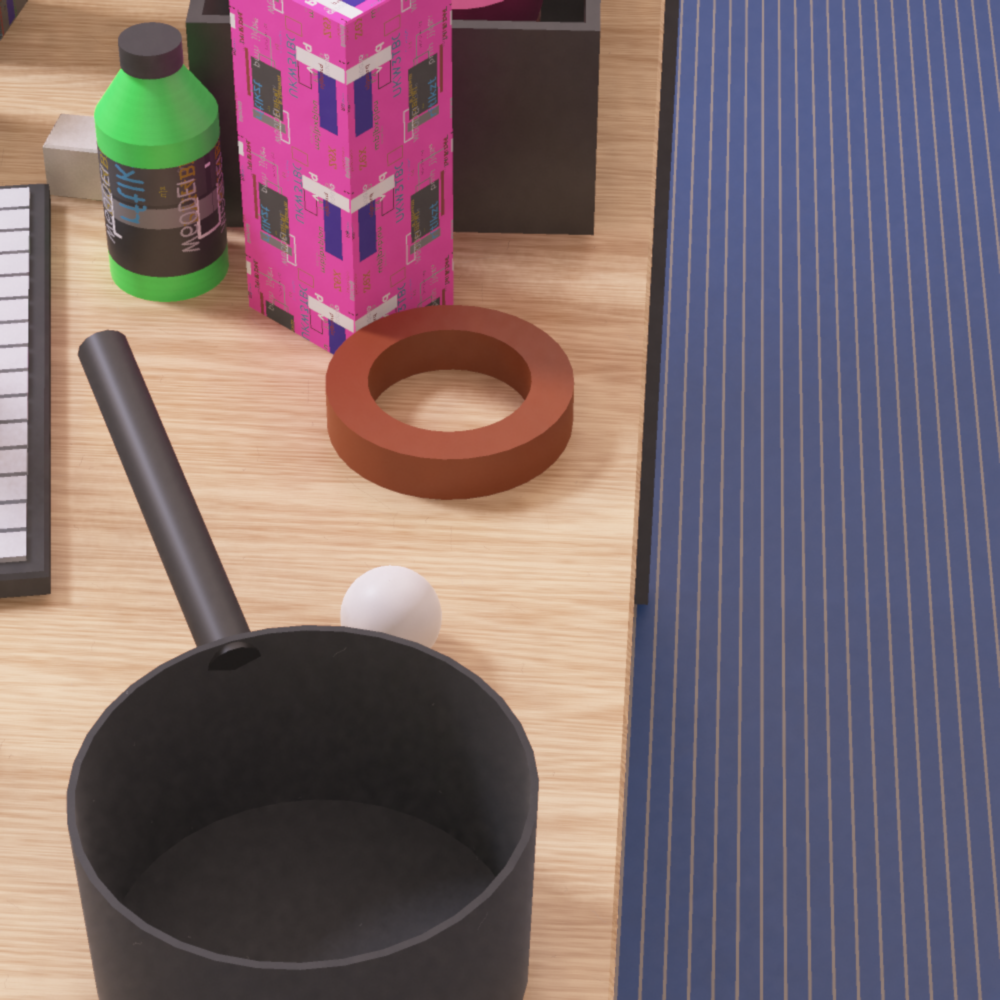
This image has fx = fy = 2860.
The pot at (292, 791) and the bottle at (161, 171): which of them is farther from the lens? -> My answer is the bottle.
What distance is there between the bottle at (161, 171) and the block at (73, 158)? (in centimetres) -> 12cm or so.
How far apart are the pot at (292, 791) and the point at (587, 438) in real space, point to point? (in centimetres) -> 27cm or so.
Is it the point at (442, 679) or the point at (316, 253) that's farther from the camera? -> the point at (316, 253)
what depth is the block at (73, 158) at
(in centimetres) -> 146cm.
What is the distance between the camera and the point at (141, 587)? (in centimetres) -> Somewhere near 125cm.
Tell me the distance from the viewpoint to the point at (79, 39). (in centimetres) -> Somewhere near 159cm.
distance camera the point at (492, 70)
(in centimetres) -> The point at (492, 70) sits about 139cm away.
